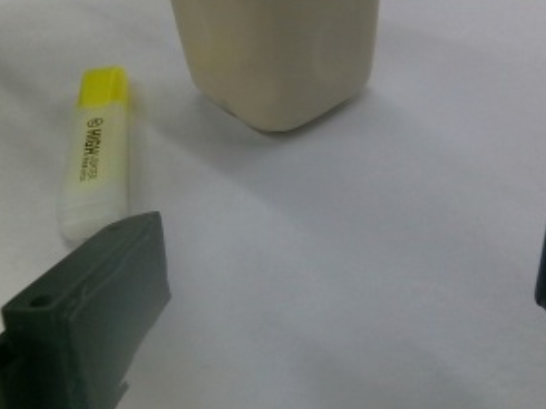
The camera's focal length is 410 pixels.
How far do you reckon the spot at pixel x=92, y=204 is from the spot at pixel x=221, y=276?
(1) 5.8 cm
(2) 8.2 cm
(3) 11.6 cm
(1)
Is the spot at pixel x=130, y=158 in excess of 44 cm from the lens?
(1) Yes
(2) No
(2)
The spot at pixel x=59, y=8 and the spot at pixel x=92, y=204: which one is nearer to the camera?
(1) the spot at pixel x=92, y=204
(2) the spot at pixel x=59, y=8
(1)
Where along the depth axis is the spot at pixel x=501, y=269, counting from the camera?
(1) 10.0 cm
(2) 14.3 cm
(2)
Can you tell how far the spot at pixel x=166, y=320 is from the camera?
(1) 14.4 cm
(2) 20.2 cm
(1)
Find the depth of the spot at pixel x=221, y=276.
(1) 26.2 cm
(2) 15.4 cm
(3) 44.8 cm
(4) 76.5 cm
(2)
